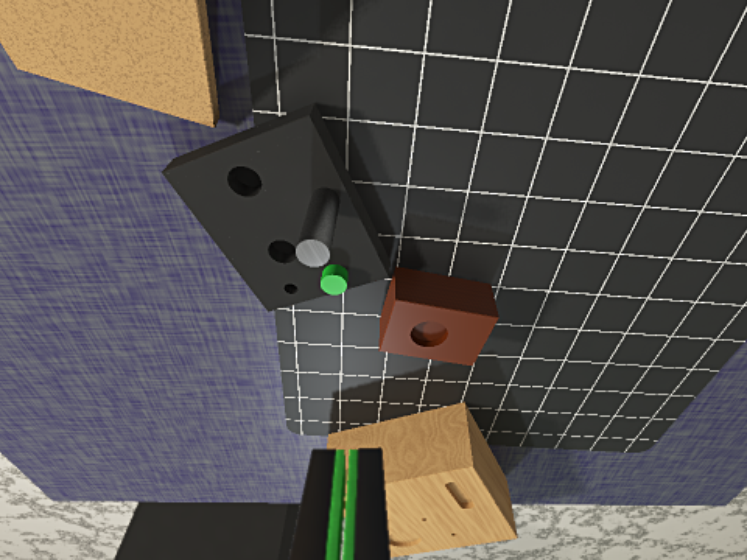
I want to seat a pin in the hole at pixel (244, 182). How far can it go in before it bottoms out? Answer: 1.2 cm
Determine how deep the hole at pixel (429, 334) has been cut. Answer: 0.6 cm
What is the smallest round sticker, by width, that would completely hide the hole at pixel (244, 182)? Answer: 1.8 cm
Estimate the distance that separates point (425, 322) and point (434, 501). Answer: 18.7 cm
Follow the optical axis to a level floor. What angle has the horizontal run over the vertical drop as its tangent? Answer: 40°
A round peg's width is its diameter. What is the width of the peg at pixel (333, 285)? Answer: 1.6 cm
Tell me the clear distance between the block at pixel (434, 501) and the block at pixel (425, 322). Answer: 8.8 cm
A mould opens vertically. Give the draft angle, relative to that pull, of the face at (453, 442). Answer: 0°
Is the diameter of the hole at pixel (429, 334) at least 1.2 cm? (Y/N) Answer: Y
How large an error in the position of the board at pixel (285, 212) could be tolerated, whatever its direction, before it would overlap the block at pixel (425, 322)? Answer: 0.6 cm
